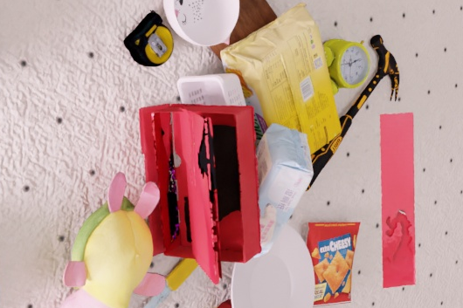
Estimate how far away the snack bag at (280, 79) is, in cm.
119.1
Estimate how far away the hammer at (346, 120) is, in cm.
135.3
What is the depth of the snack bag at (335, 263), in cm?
136.4
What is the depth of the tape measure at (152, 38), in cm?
105.0
